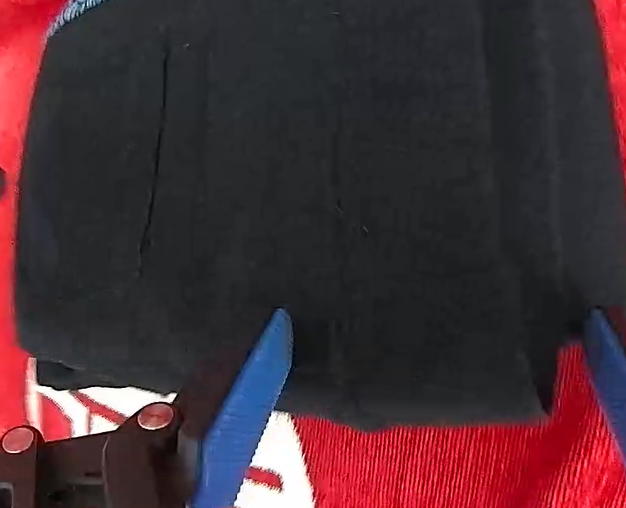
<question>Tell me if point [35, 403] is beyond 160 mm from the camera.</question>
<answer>Yes</answer>
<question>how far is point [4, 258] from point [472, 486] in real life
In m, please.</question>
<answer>About 0.383 m</answer>
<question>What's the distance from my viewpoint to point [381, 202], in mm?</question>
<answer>About 137 mm</answer>
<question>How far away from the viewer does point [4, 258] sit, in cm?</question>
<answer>About 37.7 cm</answer>
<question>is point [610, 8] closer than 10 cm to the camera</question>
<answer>No</answer>
